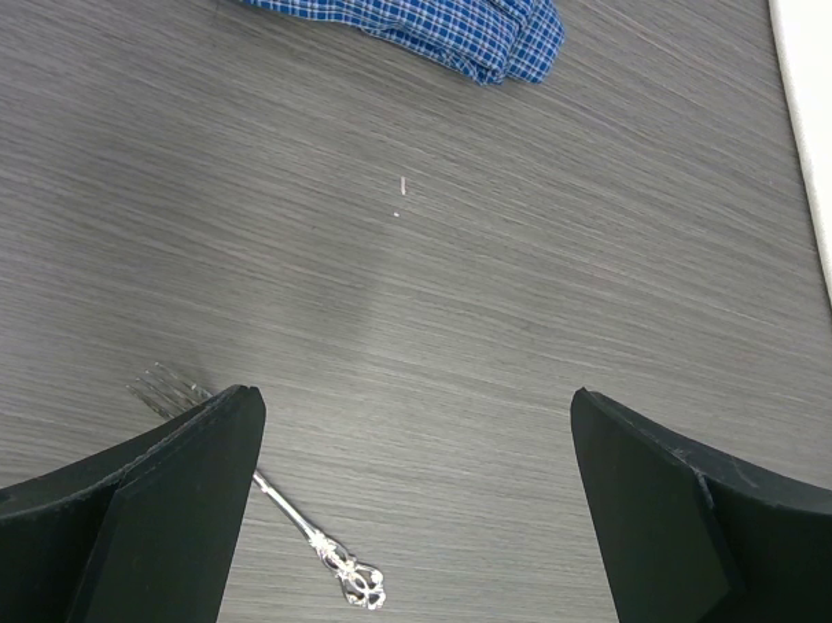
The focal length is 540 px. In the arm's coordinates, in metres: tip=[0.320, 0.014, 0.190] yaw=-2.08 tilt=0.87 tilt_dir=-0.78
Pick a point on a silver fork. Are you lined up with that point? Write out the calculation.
Silver fork: at (162, 390)
Where the gripper would land, going straight down: (327, 349)
Error right in the image ≈ -0.090 m
Error up in the image ≈ -0.020 m
Image right, in the arm's axes = (cos(yaw), sin(yaw)) = (cos(-2.08), sin(-2.08)) = (-0.487, -0.873)
Image up, in the arm's axes = (-sin(yaw), cos(yaw)) = (0.873, -0.487)
Move = error right · image right + error up · image up = -0.090 · (-0.487, -0.873) + (-0.020) · (0.873, -0.487) = (0.026, 0.088) m
Target = tip + move = (0.320, 0.014) + (0.026, 0.088) = (0.346, 0.102) m
Length of the move = √(0.026² + 0.088²) = 0.092 m
Lined up (within 0.02 m)? 0.092 ≥ 0.02, so no
